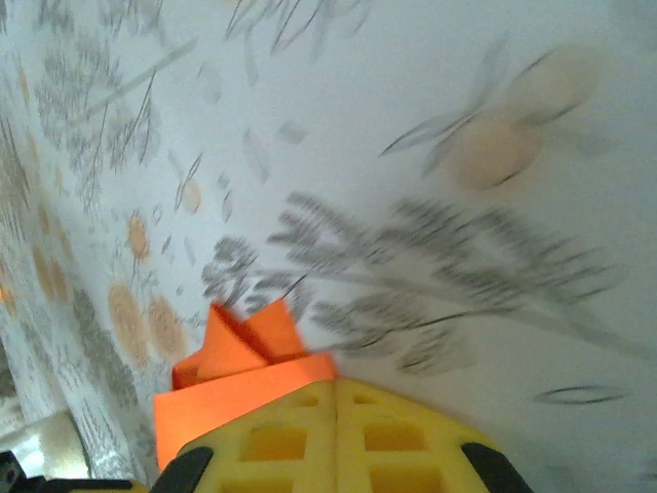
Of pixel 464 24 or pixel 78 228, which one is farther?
pixel 78 228

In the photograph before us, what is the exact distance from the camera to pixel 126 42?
0.127m

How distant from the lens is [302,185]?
0.088 metres

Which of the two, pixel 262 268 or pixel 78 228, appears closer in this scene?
pixel 262 268

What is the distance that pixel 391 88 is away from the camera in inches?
2.69

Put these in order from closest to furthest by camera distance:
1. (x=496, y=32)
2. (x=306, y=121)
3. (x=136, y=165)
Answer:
1. (x=496, y=32)
2. (x=306, y=121)
3. (x=136, y=165)

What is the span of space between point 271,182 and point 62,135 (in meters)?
0.153

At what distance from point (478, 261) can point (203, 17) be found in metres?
0.088

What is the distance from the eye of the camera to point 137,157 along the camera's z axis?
0.459ft

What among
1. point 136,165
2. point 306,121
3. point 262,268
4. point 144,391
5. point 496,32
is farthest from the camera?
point 144,391

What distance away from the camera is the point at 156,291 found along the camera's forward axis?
0.153m

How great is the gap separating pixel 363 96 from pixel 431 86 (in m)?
0.014

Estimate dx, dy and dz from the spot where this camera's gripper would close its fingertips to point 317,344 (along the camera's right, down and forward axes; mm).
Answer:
(-5, -12, 3)

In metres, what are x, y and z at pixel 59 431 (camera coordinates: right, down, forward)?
(-0.215, 0.146, 0.313)

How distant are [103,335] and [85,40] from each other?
145 millimetres

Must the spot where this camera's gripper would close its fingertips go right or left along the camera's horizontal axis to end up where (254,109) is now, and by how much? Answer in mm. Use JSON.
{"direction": "left", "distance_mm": 19}

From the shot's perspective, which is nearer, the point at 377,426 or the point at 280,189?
the point at 377,426

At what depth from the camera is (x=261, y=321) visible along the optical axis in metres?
0.109

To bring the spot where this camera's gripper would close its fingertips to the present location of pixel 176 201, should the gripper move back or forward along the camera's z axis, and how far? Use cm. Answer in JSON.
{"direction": "forward", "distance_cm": 3.5}

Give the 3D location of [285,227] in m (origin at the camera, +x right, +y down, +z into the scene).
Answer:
(-0.011, -0.004, 0.095)

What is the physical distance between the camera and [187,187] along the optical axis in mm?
121

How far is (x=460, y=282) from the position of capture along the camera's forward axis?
6.8cm

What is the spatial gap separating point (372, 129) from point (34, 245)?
0.303 m

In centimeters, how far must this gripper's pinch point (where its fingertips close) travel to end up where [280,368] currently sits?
1.8

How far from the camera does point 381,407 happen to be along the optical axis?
75 mm

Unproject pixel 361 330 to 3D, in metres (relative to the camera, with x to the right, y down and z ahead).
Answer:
(0.006, 0.018, 0.085)

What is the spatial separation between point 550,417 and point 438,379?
0.76 inches
